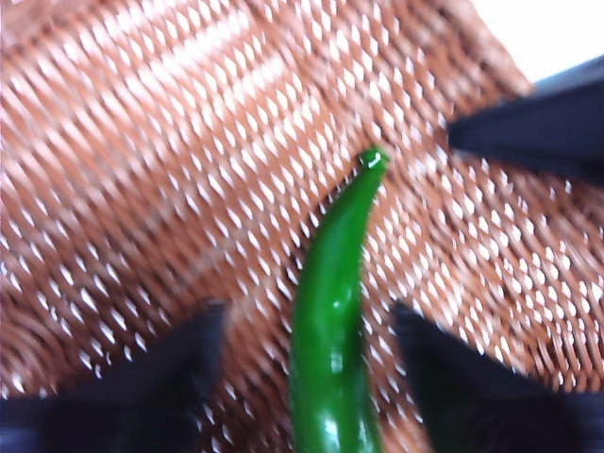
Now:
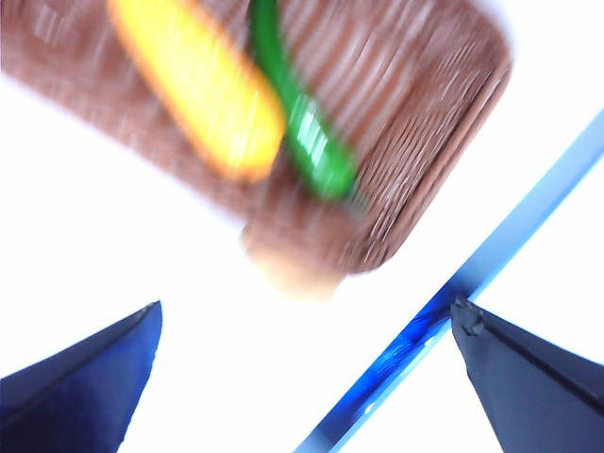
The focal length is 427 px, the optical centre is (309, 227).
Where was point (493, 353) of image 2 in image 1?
on the gripper
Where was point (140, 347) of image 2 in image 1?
on the gripper
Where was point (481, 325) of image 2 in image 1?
on the gripper
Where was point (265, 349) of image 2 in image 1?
out of view
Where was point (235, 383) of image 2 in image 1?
out of view
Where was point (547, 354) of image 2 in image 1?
on the gripper
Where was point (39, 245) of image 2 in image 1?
out of view
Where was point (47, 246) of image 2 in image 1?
out of view
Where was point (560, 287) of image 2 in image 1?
out of view
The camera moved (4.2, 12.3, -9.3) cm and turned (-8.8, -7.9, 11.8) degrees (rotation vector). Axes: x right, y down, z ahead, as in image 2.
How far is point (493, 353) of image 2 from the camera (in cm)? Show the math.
In image 1: it moves with the camera, so can't triangulate
Estimated depth ≈ 9.9 cm
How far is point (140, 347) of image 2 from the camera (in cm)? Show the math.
In image 1: it moves with the camera, so can't triangulate
Estimated depth ≈ 10.1 cm
